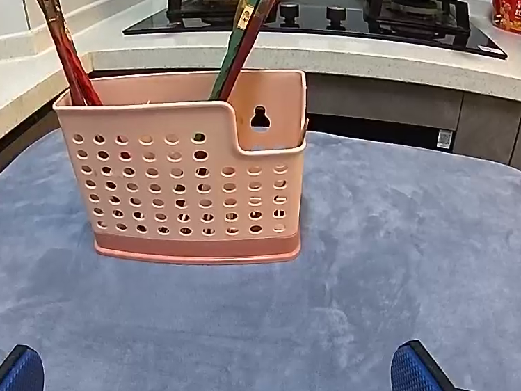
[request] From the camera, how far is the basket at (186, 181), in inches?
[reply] 12.6in
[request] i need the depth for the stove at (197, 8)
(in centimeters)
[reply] 88.3cm
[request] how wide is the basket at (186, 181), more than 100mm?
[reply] Yes
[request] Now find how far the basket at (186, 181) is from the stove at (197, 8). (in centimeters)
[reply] 72.9cm
